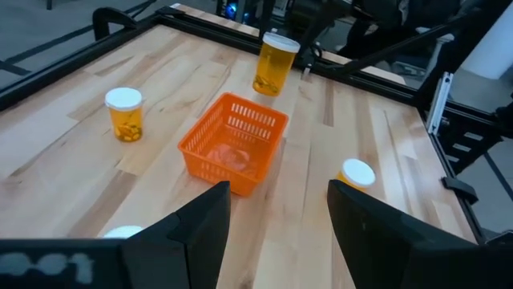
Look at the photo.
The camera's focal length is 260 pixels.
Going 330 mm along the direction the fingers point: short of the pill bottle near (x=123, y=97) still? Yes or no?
No.
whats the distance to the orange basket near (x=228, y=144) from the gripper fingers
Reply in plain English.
Roughly 316 mm.
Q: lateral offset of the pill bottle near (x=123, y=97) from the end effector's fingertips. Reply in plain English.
Should be 190 mm left.
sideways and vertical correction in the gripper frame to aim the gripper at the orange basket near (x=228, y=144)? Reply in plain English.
Shift 59 mm left and 85 mm down.
